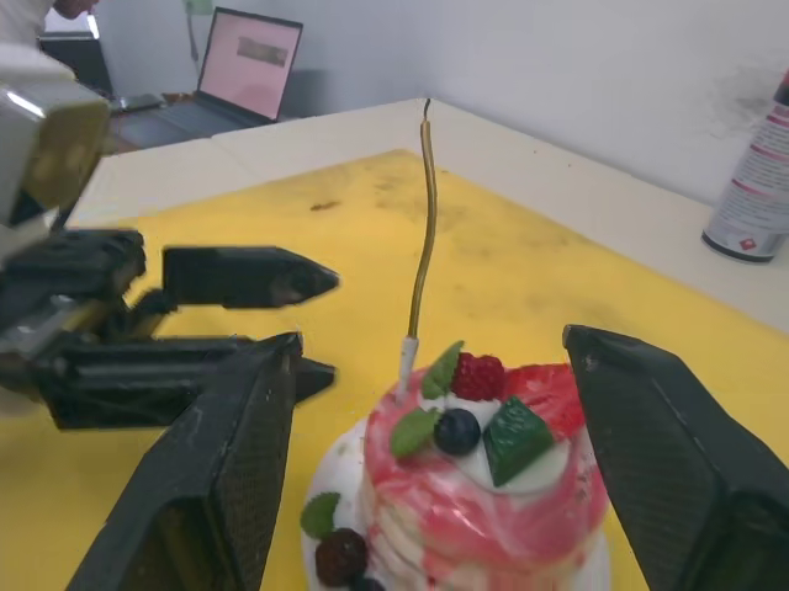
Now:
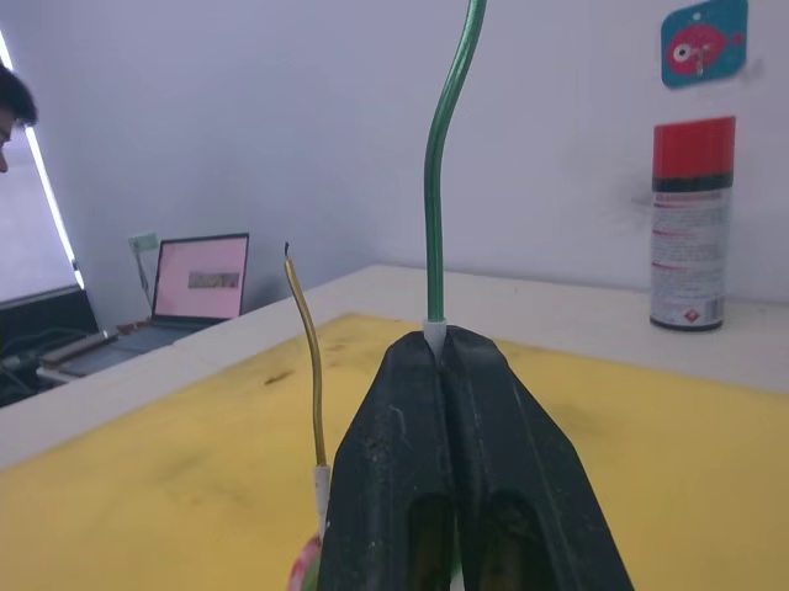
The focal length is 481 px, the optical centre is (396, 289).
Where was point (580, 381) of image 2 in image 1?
[620, 283]
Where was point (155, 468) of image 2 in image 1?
hidden
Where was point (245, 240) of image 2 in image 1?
[298, 31]
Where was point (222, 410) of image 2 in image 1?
[269, 226]
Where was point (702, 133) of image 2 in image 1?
out of view
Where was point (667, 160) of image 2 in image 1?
out of view
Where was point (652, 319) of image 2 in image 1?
[705, 236]
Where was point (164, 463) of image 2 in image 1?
hidden
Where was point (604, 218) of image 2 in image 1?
[697, 113]
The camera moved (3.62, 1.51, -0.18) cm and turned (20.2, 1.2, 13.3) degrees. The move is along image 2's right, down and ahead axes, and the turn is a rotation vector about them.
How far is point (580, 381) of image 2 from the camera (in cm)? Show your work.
Same point in image 1: (620, 283)
Lens distortion: small
Corrected for the turn = (620, 283) rotated by (-20.2, -1.2, -13.3) degrees = (629, 403)
Parallax in x = 629 - 580 = 49 px
Pixels from centre = 629 - 396 = 233 px
Depth = (focal length × move right - pixels from centre × move ahead) / parallax = (481 × 3.62 - 233 × (-0.18)) / 49 = (1741.22 - (-41.94)) / 49 = 1783.16 / 49 = 36.4 cm
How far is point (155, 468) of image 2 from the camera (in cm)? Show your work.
Same point in image 1: hidden, so can't triangulate
Estimated depth ≈ 33.7 cm
